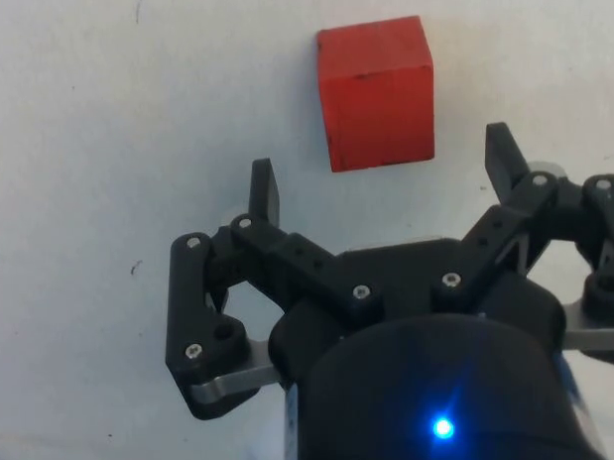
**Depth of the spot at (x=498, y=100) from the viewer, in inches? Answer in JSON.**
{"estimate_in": 12.5}

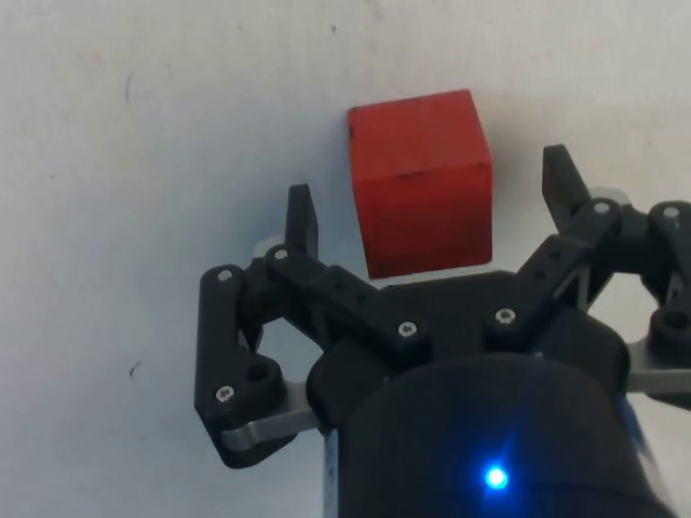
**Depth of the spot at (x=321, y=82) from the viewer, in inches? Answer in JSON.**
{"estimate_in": 10.0}

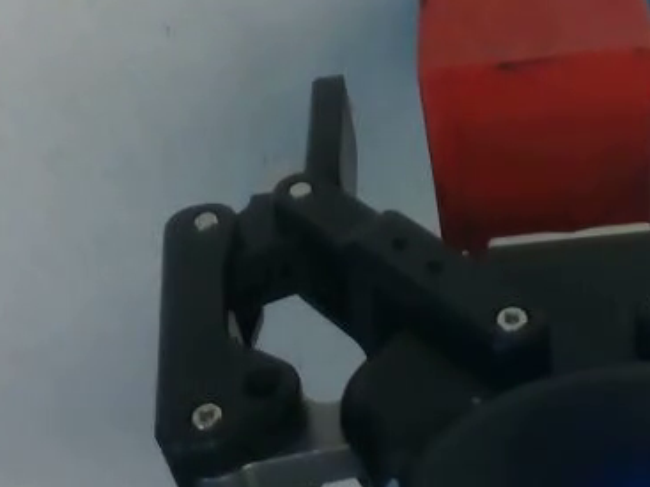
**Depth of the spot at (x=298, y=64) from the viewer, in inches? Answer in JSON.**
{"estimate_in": 13.0}

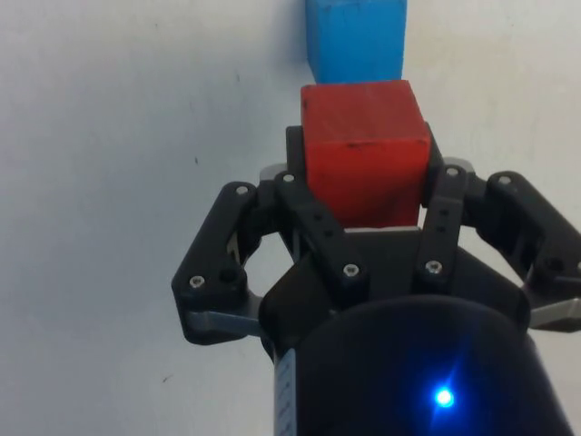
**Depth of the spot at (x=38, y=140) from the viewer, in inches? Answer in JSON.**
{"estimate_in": 14.8}

